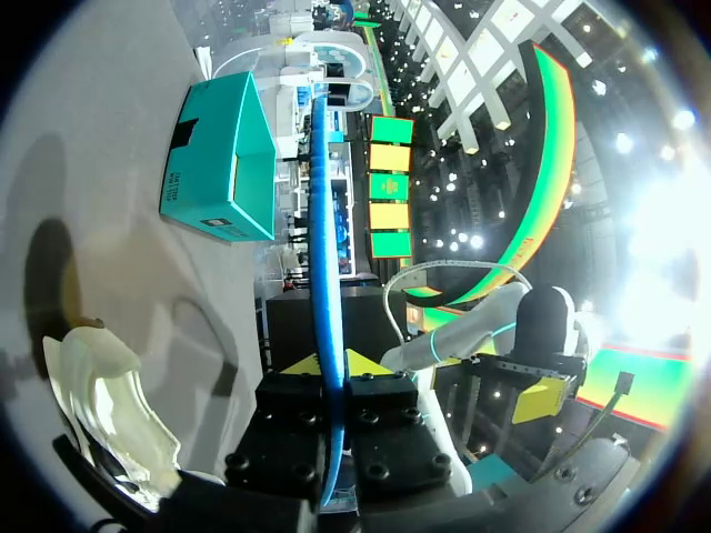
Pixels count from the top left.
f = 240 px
real distance pixel (363, 200) to pixel (530, 253) (m): 5.13
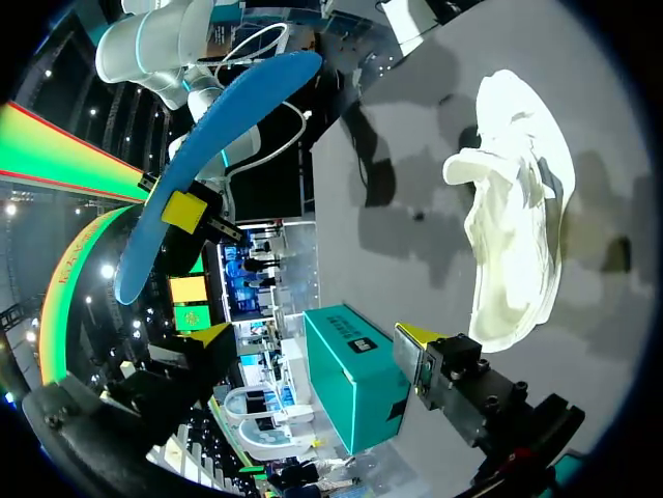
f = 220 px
real distance pixel (253, 346) to pixel (350, 293) (m): 6.66
